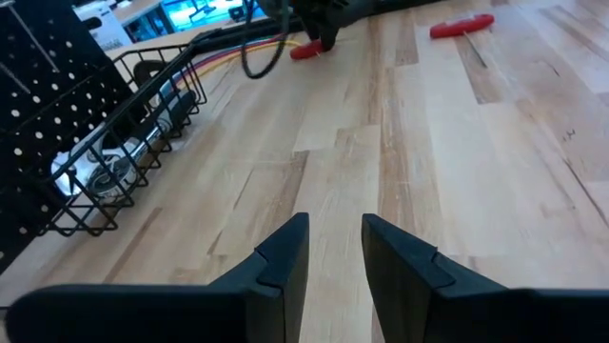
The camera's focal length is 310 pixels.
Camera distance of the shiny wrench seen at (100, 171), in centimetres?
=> 30.8 cm
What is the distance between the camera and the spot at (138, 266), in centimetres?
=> 25.5 cm
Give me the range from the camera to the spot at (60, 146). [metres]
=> 0.317 m
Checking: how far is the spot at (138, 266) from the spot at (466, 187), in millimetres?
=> 268 mm
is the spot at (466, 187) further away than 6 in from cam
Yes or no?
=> Yes
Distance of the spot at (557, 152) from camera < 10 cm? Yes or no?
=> No
